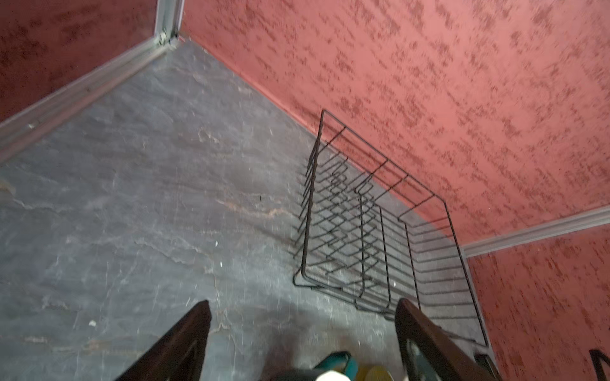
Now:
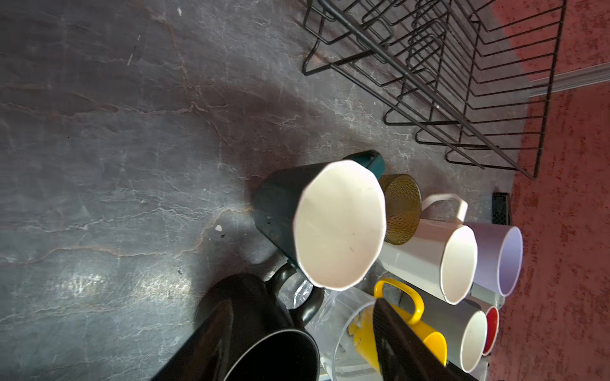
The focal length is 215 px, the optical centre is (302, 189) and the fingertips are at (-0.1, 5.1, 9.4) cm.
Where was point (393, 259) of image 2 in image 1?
out of view
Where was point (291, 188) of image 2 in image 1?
out of view
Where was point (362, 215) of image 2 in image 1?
out of view
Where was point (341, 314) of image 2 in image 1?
out of view
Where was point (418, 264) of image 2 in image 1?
out of view
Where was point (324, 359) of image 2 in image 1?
out of view
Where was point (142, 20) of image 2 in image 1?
[199, 275]
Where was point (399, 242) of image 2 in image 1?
out of view
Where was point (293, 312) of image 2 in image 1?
out of view
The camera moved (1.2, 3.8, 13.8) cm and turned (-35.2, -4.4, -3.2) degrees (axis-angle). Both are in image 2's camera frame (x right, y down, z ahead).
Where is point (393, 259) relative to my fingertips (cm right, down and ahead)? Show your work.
In image 1: out of view, so can't triangulate
Depth by eye ≈ 27.4 cm
Right of the camera ≈ 11.6 cm
Down from the camera ≈ 8.4 cm
From the fingertips = (right, down, depth) − fingertips = (11.6, 8.4, 27.4) − (-0.1, 5.1, 9.4) = (11.7, 3.3, 18.0) cm
Between the fingers? no
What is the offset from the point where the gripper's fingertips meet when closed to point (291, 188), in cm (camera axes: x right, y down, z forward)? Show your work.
In image 1: out of view, so can't triangulate
Depth by eye ≈ 14.4 cm
Right of the camera = (x − centre x) × depth ÷ focal length = (291 − 302) × 14.4 ÷ 215 = -0.7 cm
Down from the camera = (y − centre y) × depth ÷ focal length = (188 − 189) × 14.4 ÷ 215 = -0.1 cm
From the fingertips = (right, down, depth) − fingertips = (-0.7, -0.1, 14.4) − (-0.1, 5.1, 9.4) = (-0.6, -5.2, 5.0) cm
Between the fingers? no
